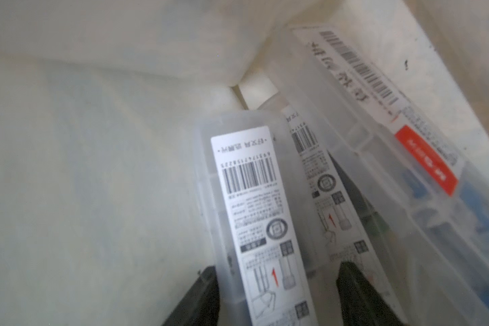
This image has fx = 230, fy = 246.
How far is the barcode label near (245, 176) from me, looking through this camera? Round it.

4 inches

